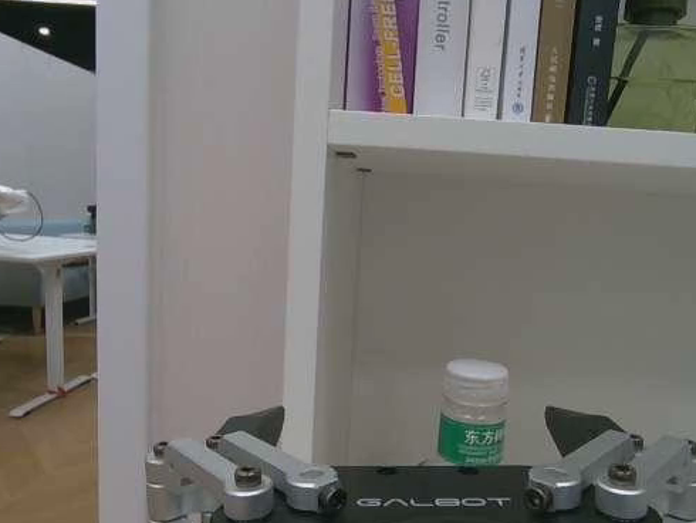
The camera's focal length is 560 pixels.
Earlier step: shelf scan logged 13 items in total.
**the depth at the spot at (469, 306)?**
I'd say 21.1 inches.

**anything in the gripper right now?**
No, the jaws are open and don't appear to be holding anything.

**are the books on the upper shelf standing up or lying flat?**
standing upright

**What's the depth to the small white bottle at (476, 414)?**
I'd estimate 12.6 inches.

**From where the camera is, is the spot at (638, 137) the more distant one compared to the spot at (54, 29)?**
No

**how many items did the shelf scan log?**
The shelf scan logged 13 items.

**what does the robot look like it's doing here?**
It looks to be lining up its gripper with a small bottle in a shelf compartment, probably to pick it up.

